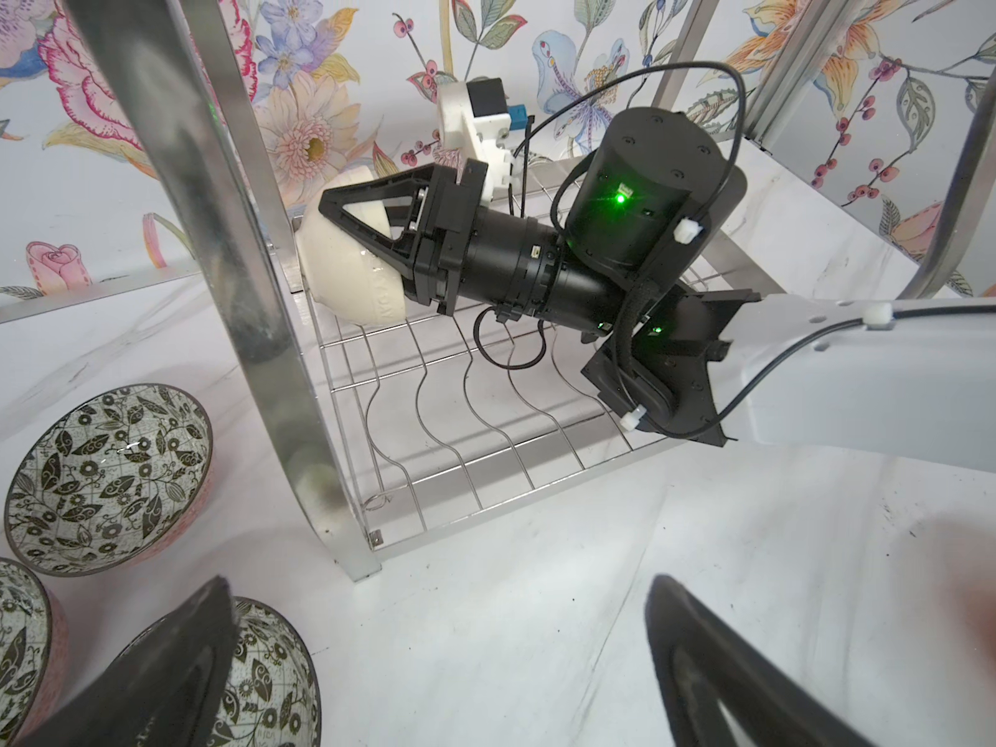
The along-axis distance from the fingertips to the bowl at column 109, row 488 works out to 17cm.
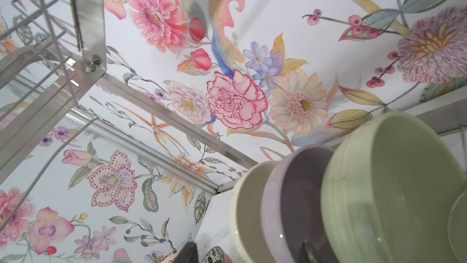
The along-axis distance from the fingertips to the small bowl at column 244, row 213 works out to 10cm.
